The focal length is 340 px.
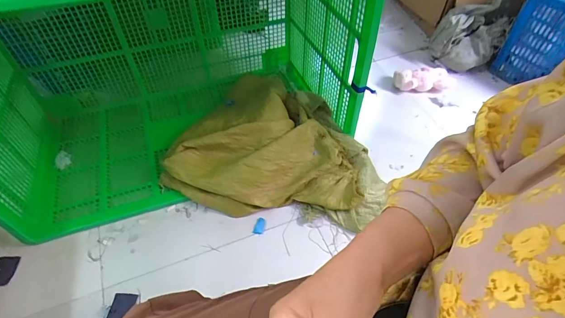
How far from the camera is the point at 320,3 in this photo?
41.79 inches

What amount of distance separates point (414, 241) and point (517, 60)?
4.646 ft

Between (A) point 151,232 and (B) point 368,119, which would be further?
(B) point 368,119

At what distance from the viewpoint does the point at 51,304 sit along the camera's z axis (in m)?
0.885

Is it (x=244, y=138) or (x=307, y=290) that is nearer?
(x=307, y=290)

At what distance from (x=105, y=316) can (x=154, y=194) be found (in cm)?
36.5

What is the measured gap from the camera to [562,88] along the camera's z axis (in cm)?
23.5

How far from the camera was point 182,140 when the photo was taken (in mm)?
1090

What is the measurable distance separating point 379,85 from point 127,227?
3.557 ft

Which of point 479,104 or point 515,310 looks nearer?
point 515,310

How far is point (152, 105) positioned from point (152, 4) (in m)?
0.379

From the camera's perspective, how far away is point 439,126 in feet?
4.240

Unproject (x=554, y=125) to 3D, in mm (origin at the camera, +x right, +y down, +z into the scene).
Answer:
(186, -23, 234)

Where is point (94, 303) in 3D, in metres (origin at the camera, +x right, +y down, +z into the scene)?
(-0.495, 0.380, 0.879)

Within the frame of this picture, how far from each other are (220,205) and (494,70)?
127.9 centimetres

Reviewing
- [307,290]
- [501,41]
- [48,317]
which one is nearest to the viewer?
[307,290]

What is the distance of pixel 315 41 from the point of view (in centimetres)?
118.7

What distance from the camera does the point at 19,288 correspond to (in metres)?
0.903

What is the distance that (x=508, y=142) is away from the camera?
0.308 m

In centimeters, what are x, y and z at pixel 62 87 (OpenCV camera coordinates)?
(-81.1, -26.4, 123.2)

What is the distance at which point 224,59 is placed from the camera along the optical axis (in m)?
1.380

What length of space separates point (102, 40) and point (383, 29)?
4.318ft

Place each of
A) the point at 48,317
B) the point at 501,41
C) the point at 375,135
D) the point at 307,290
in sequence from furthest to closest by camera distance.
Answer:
the point at 501,41 > the point at 375,135 > the point at 48,317 > the point at 307,290
